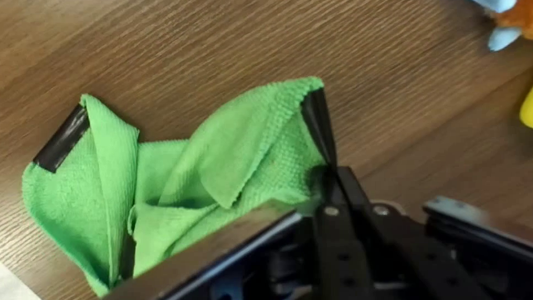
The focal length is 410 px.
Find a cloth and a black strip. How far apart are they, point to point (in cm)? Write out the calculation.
Cloth: pixel (159, 192), depth ≈ 27.2 cm
Black strip: pixel (49, 159), depth ≈ 26.3 cm
Offset across the image ≈ 7.3 cm
Depth offset = 27.2 − 26.3 = 0.9 cm
Total distance = √(offset across the image² + depth offset²) = √(7.3² + 0.9²) = 7.4 cm
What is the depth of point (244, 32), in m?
0.249
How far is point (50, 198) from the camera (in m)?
0.271
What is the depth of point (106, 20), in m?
0.244
